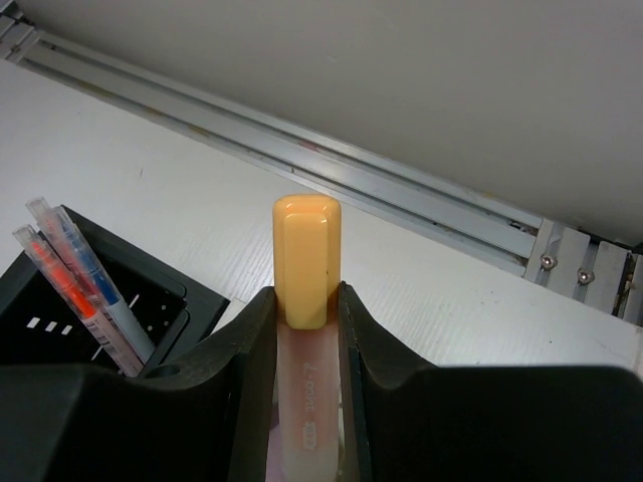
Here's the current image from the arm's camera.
How far away along the pointing direction is the stubby orange plastic marker seen at (306, 220) from the gripper fingertips? Give it in inches.
0.4
